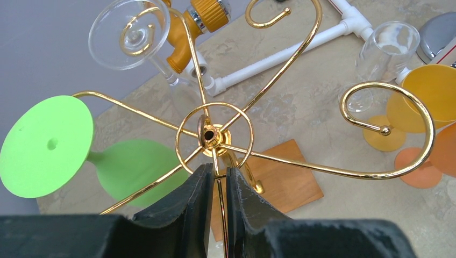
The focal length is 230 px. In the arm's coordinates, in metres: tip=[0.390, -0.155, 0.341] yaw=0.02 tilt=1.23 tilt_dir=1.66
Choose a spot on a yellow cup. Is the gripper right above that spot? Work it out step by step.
Yellow cup: pixel (429, 81)
Going straight down, the gripper lands at: (260, 204)
Offset right in the picture ≈ 0.258 m
Offset up in the picture ≈ 0.151 m
Picture right, in the arm's axes = (cos(yaw), sin(yaw)) = (cos(0.02), sin(0.02)) = (1.000, 0.020)
Picture up, in the arm's axes = (-sin(yaw), cos(yaw)) = (-0.020, 1.000)
Move = offset right · picture right + offset up · picture up = 0.258 · (1.000, 0.020) + 0.151 · (-0.020, 1.000) = (0.255, 0.156) m
Goal = tip + move = (0.390, -0.155) + (0.255, 0.156) = (0.645, 0.001) m
Length of the move = √(0.255² + 0.156²) = 0.299 m
Lined up (within 0.02 m)? 0.299 ≥ 0.02, so no
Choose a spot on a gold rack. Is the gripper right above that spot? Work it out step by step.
Gold rack: pixel (213, 135)
Going straight down, the gripper lands at: (260, 204)
Offset right in the picture ≈ -0.005 m
Offset up in the picture ≈ 0.022 m
Picture right, in the arm's axes = (cos(yaw), sin(yaw)) = (cos(0.02), sin(0.02)) = (1.000, 0.020)
Picture up, in the arm's axes = (-sin(yaw), cos(yaw)) = (-0.020, 1.000)
Move = offset right · picture right + offset up · picture up = -0.005 · (1.000, 0.020) + 0.022 · (-0.020, 1.000) = (-0.005, 0.022) m
Goal = tip + move = (0.390, -0.155) + (-0.005, 0.022) = (0.385, -0.133) m
Length of the move = √((-0.005)² + 0.022²) = 0.023 m
Lined up (within 0.02 m)? 0.023 ≥ 0.02, so no
